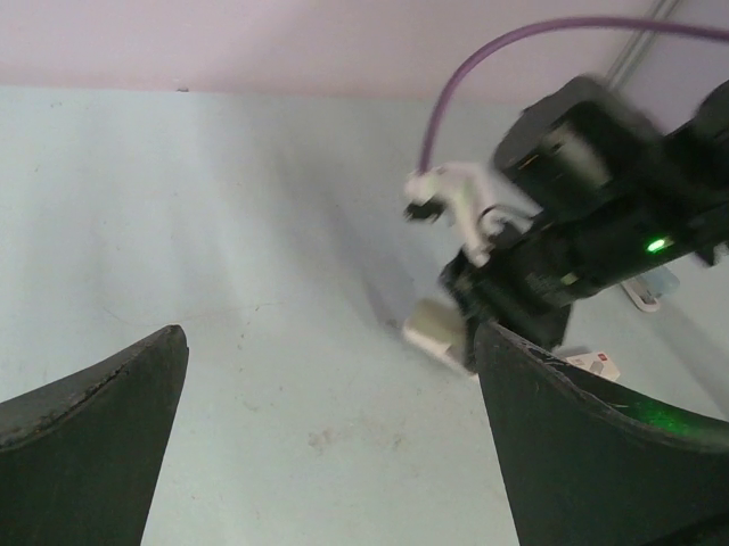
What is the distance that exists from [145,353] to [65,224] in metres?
0.450

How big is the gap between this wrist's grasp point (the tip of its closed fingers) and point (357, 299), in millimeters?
365

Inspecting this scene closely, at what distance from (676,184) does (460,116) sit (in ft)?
2.062

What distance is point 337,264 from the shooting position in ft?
1.769

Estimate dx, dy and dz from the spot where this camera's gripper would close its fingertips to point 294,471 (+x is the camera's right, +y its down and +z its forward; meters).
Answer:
(-0.045, 0.138, 0.232)

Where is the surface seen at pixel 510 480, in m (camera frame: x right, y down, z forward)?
(0.036, 0.051, 0.121)

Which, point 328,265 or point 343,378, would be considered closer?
point 343,378

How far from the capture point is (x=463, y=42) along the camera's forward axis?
2.635 feet

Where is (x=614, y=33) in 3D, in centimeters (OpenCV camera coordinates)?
(45.3, -43.6, 91.0)

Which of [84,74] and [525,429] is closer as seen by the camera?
[525,429]

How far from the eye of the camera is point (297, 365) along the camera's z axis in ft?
1.456

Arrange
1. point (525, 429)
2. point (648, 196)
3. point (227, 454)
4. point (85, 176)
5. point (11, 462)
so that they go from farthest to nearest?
1. point (85, 176)
2. point (227, 454)
3. point (648, 196)
4. point (525, 429)
5. point (11, 462)

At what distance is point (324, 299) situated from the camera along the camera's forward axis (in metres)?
0.502

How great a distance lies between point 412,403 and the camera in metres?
0.451

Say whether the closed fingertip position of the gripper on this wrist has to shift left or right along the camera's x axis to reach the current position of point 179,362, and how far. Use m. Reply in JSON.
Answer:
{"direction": "left", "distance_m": 0.042}

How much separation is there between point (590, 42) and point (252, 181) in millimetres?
701

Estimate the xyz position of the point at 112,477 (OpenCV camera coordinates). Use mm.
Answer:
(-51, 41, 95)

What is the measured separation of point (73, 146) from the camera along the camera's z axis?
1.823 ft

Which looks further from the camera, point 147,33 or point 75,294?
point 147,33

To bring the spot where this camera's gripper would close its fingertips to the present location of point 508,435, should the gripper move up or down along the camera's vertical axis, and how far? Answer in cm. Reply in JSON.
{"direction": "down", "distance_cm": 2.2}

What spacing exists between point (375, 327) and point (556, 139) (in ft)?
0.930

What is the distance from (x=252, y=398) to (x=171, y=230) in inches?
8.38

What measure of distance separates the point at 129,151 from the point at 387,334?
0.380 metres

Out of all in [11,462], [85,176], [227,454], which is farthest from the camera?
[85,176]

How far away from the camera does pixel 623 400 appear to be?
88mm

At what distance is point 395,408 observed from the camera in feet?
1.449

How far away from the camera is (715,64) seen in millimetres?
837
